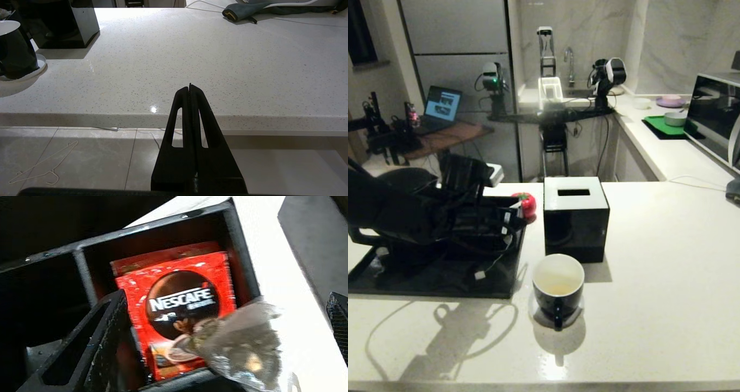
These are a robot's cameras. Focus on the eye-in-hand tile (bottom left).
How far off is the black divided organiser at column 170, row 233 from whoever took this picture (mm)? About 151 millimeters.
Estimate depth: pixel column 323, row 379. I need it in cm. About 19.2 centimeters.
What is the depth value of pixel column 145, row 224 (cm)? About 14.4 centimeters.
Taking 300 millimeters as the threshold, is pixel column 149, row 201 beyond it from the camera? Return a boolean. False
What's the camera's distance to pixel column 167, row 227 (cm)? About 14.5 centimeters.
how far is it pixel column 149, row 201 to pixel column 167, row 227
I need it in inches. About 1.5 inches.
